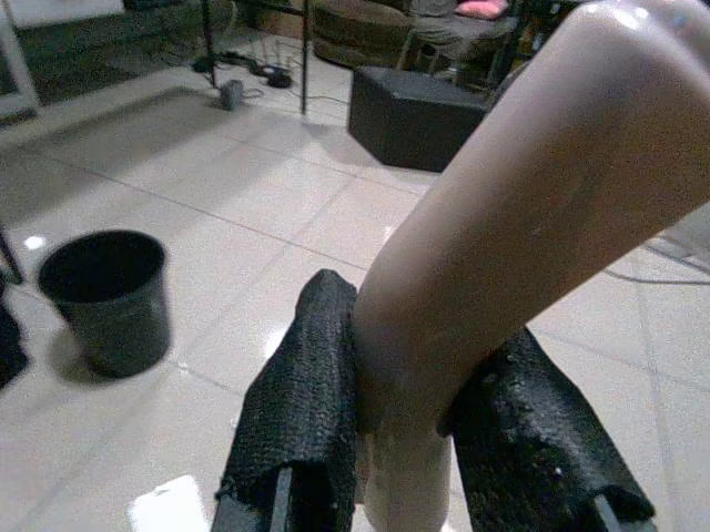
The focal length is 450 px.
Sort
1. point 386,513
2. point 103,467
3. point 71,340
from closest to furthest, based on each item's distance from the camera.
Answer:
point 386,513 → point 103,467 → point 71,340

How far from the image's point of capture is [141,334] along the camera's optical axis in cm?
91.0

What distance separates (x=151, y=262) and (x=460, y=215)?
1031mm

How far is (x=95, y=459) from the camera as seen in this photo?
838 millimetres

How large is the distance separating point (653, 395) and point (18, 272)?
5.297 ft

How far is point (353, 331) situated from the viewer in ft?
0.24

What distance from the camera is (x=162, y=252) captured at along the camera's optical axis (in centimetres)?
93.7

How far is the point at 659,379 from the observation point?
1.14 m

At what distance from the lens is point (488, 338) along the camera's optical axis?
0.06 metres

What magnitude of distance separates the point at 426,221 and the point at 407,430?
36mm

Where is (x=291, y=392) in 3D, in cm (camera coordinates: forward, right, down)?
(5.6, -0.8, 1.6)

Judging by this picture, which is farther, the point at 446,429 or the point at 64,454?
the point at 64,454

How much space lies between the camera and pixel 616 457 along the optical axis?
2.22 inches

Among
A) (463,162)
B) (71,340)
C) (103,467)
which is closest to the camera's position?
(463,162)

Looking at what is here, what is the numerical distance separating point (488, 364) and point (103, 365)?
1046 millimetres

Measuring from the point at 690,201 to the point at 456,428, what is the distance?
4.9cm

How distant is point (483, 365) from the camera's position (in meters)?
0.07

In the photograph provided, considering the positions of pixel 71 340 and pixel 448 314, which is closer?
pixel 448 314

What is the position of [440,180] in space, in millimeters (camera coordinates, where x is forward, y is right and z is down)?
(63, 12, -12)

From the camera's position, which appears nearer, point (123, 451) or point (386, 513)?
point (386, 513)

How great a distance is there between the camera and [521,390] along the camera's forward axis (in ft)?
0.19

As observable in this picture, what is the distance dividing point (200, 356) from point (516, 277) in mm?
1068

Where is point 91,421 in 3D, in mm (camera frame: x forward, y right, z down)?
(889, -529, 318)
